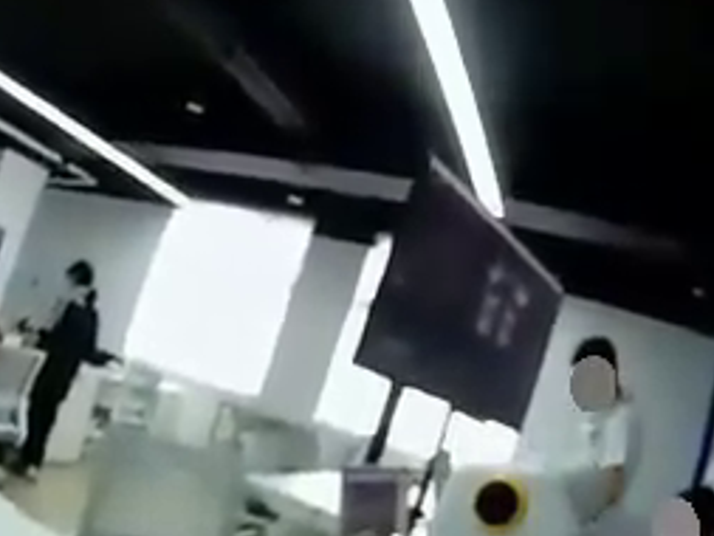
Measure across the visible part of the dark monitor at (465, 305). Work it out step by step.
Physical size ≈ 33.2 cm
Endpoints: (434, 394), (496, 221)
Apparent size = √((496 − 434)² + (394 − 221)²) = 184 px
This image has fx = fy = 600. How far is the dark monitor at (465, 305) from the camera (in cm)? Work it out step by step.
Distance = focal length × physical size / apparent size = 600 × 33.2 / 184 = 108.3 cm
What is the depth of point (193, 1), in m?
2.680
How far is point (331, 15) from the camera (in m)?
2.644
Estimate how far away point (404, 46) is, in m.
2.767
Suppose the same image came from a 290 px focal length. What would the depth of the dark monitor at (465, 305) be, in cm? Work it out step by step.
Distance = focal length × physical size / apparent size = 290 × 33.2 / 184 = 52.3 cm
